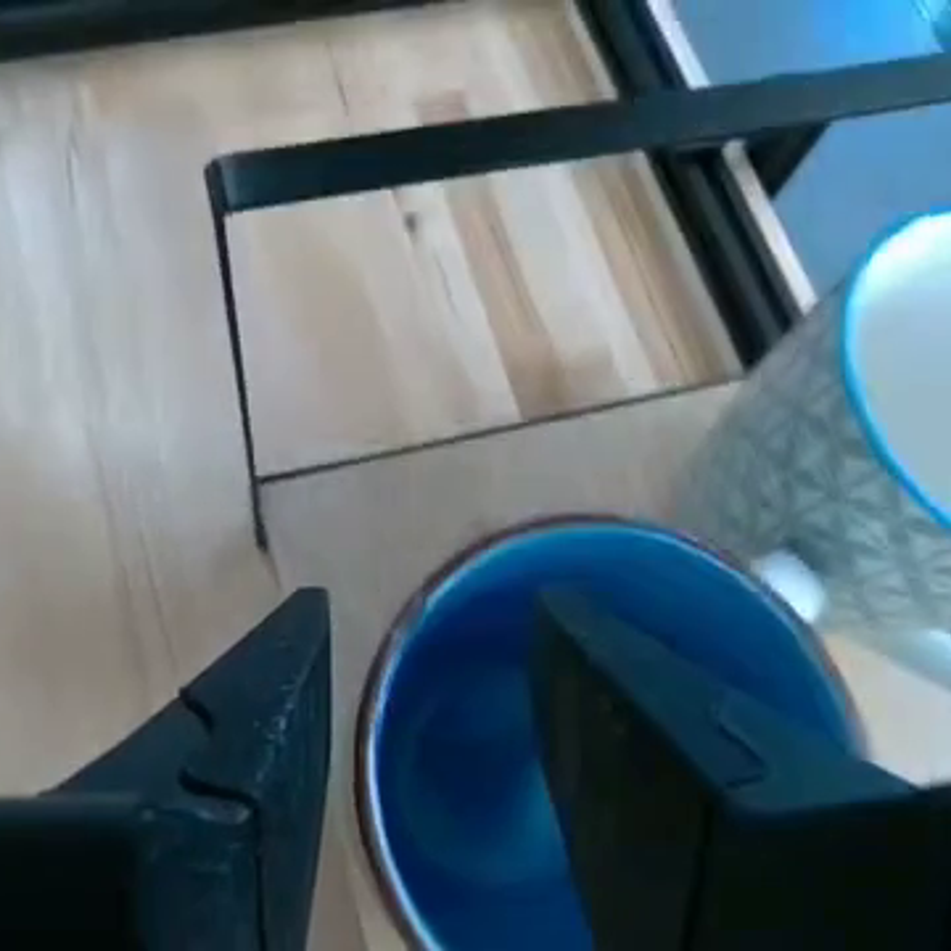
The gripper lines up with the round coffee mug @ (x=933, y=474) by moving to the right.
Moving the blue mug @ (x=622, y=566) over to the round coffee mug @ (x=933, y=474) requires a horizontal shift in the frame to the right.
